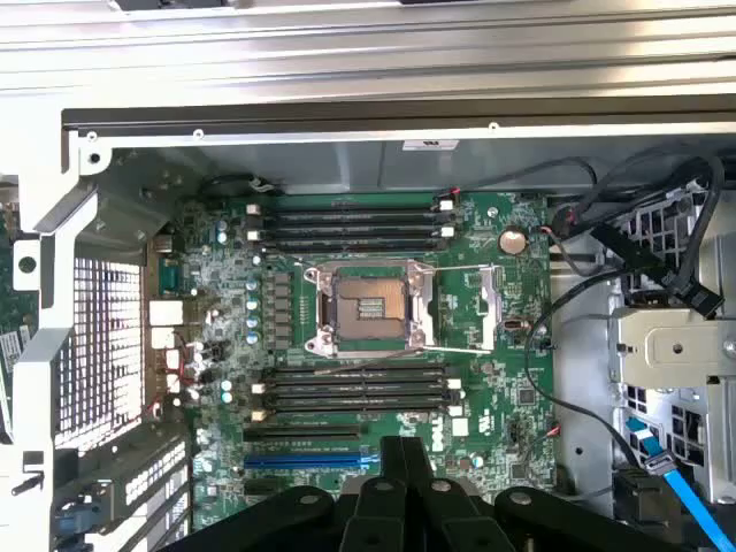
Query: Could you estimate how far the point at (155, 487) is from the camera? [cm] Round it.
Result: 29 centimetres
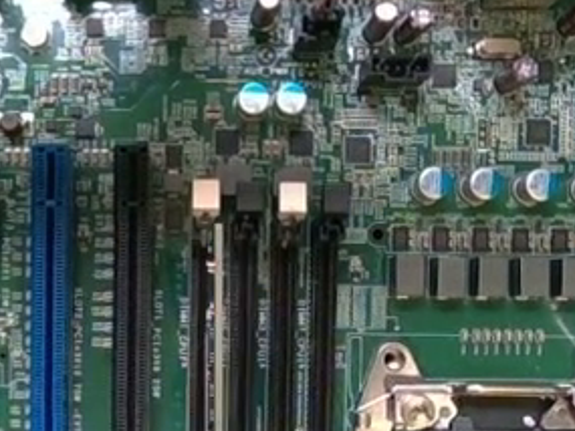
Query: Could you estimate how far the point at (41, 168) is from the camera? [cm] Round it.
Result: 20 centimetres
